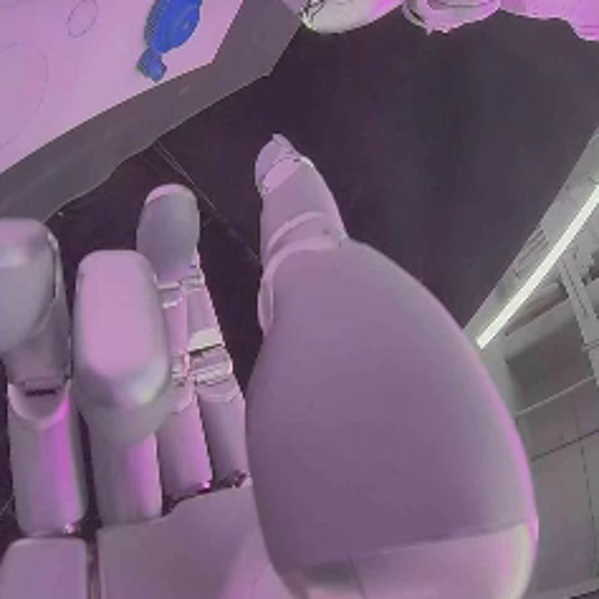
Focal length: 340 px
How far into the scene is the point at (564, 299), counting from the camera? Report lengths in cm. A rough figure will do. Reply in plain English.
The point at (564, 299) sits about 214cm away.

What distance is the point at (393, 203) from the camera at? Report lengths in cm. A rough figure will do. Reply in plain English.
Depth: 109cm.

From where the camera sits, does the point at (519, 180) lie nearer than the knob at (173, 13)? Reply YES or NO.
NO

How far is the point at (393, 203) away from the knob at (173, 13)? Report lengths in cm. A rough figure will do. Reply in plain English.
Roughly 96cm in a straight line.

So how far is the point at (506, 66) from the point at (559, 54)? Report lengths in cm. A rough figure will do. Reply in plain English.
Best guess: 24cm.

Camera-to-point at (97, 77) range? Report lengths in cm. A rough figure will do. Reply in plain English.
Depth: 21cm.

Judging from the image, how far is the point at (519, 180) from the point at (97, 77)? Report lengths in cm. A rough figure will do. Reply in plain English.
Approximately 129cm.

